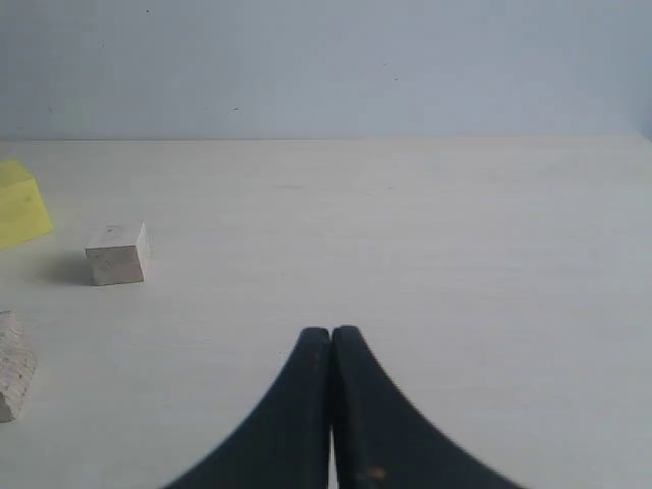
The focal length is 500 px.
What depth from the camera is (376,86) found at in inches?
25.57

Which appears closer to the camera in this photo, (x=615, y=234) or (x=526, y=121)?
(x=615, y=234)

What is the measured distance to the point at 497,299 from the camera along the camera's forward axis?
16.24 inches

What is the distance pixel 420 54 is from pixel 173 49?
0.305 m

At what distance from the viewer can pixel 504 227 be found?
1.647ft

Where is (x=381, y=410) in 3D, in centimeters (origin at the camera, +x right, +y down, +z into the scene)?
(0.9, 3.0, 8.1)

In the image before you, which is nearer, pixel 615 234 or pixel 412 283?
pixel 412 283

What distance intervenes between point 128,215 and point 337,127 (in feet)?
0.974

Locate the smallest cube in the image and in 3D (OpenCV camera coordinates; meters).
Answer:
(117, 254), at (-0.172, 0.024, 0.419)

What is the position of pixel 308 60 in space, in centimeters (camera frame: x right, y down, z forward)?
(-2.1, -20.6, 63.1)

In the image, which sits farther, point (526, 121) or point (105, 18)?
point (526, 121)

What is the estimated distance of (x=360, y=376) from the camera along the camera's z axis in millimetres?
92

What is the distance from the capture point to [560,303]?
409mm

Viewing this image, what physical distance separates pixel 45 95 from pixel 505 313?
0.617m

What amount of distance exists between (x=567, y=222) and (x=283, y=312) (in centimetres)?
30.6

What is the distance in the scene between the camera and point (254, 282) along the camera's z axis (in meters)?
0.433

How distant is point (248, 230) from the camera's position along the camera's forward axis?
1.646 ft

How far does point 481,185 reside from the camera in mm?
575
